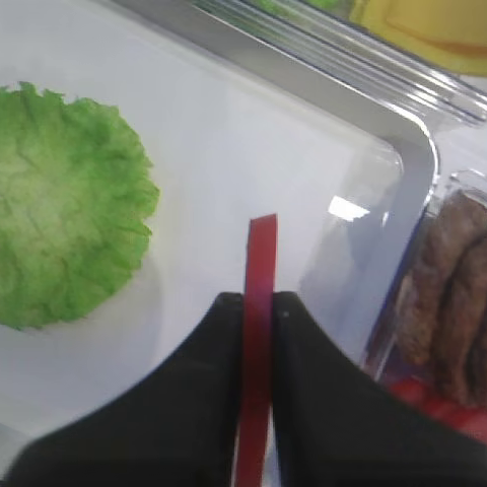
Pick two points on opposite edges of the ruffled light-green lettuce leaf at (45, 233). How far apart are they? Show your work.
Physical span ≈ 11.4 cm
Edge pixels: (45, 90), (45, 324)
Span in pixels = 324 - 90 = 234 px
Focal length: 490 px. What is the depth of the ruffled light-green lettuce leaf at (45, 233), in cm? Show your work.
Depth = focal length · physical span / span in pixels = 490 · 11.4 / 234 = 23.9 cm
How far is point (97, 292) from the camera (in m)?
0.246
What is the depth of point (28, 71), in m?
0.266
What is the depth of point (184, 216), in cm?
27.4
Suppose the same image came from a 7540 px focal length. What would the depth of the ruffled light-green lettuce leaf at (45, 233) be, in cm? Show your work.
Depth = focal length · physical span / span in pixels = 7540 · 11.4 / 234 = 367.3 cm
